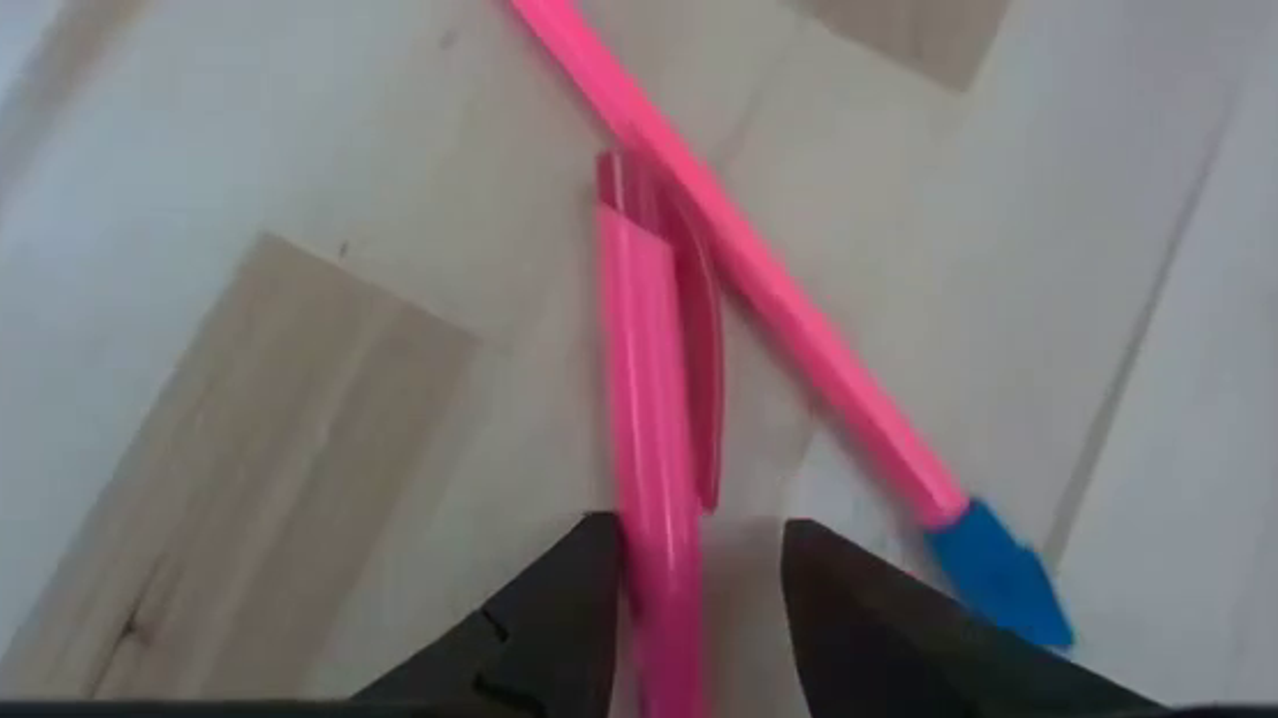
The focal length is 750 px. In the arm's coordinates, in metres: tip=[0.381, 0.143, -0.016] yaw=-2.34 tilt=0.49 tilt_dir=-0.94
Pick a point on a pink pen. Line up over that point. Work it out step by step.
Pink pen: at (666, 484)
Going straight down, the gripper lands at: (702, 548)
Gap right in the picture ≈ -0.007 m
Gap up in the picture ≈ 0.009 m
Picture right, in the arm's axes = (cos(yaw), sin(yaw)) = (cos(-2.34), sin(-2.34)) = (-0.696, -0.718)
Picture up, in the arm's axes = (-sin(yaw), cos(yaw)) = (0.718, -0.696)
Move = gap right · picture right + gap up · picture up = -0.007 · (-0.696, -0.718) + 0.009 · (0.718, -0.696) = (0.011, -0.001) m
New position = tip + move = (0.381, 0.143) + (0.011, -0.001) = (0.392, 0.142) m
Distance to move = √(0.011² + (-0.001)²) = 0.011 m
Lined up to begin with (within 0.02 m)? 0.011 < 0.02, so yes
